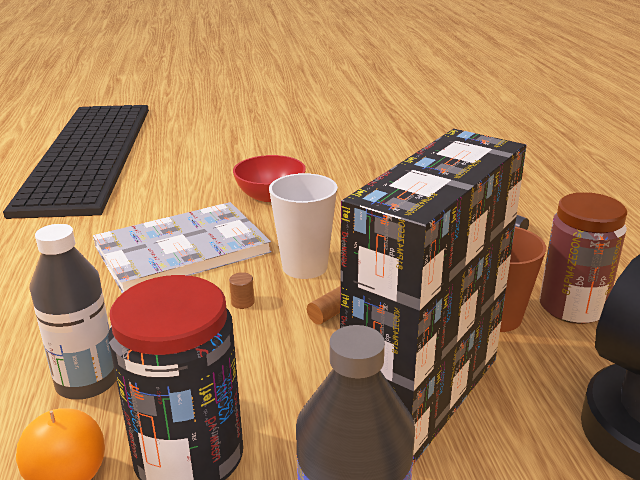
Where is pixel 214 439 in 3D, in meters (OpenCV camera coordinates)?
(-0.079, 0.149, 0.523)

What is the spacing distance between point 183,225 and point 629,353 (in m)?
0.559

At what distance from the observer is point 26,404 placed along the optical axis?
63.4 centimetres

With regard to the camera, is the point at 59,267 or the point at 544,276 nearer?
the point at 59,267

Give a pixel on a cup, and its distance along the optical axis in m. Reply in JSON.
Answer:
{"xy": [303, 222], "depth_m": 0.768}

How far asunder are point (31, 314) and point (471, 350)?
0.467 meters

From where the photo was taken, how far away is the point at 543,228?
0.916 metres

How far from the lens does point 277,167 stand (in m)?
1.036

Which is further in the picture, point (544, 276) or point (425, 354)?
point (544, 276)

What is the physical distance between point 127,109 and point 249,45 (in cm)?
56.9

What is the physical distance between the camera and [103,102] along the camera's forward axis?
1.386 m

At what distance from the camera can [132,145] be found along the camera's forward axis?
117.4 centimetres

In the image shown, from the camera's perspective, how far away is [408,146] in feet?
3.837

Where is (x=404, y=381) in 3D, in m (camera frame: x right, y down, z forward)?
(0.063, 0.105, 0.521)

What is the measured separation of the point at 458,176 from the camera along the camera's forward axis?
0.518 metres

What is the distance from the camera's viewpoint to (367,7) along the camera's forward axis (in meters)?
2.178

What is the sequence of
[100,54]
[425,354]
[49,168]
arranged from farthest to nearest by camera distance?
[100,54]
[49,168]
[425,354]

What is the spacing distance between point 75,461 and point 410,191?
12.45 inches
